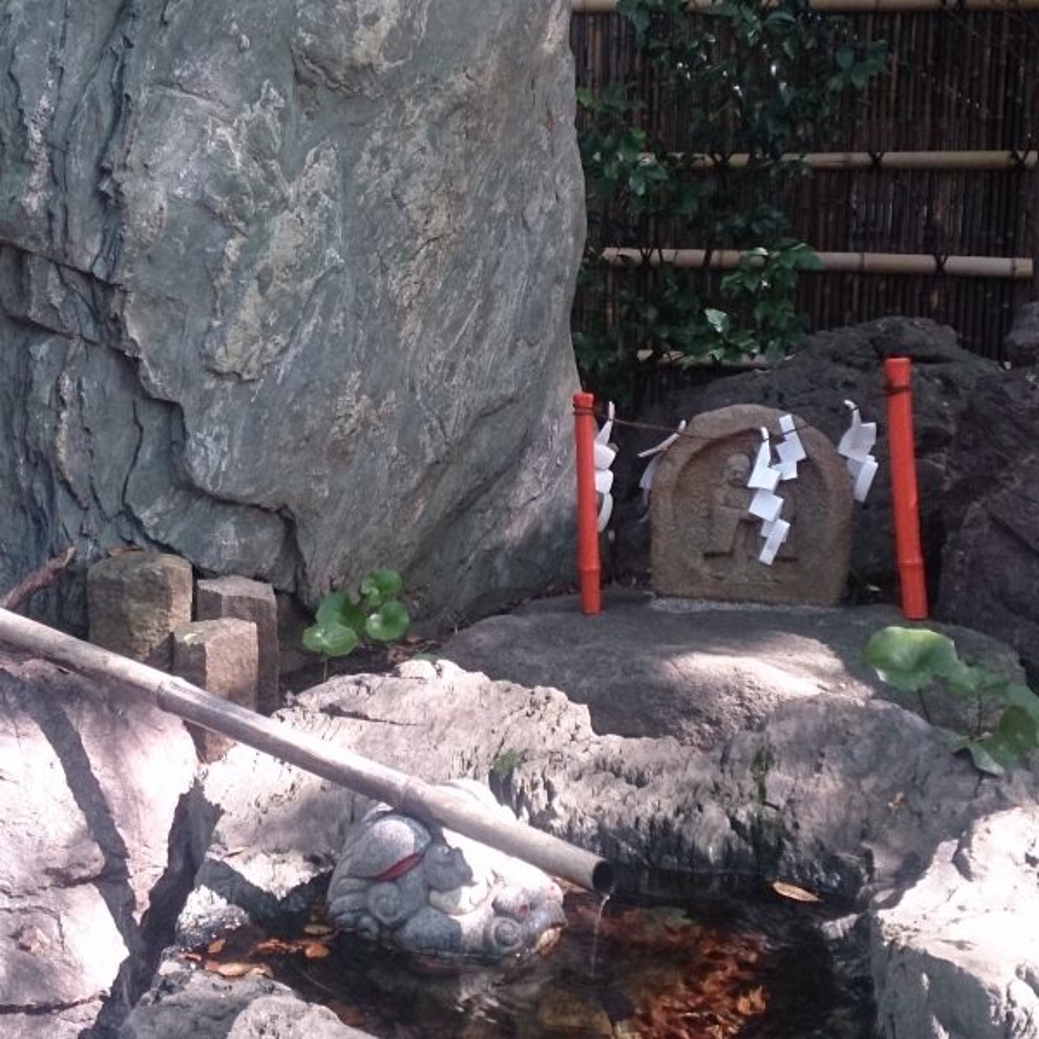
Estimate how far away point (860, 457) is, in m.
5.230
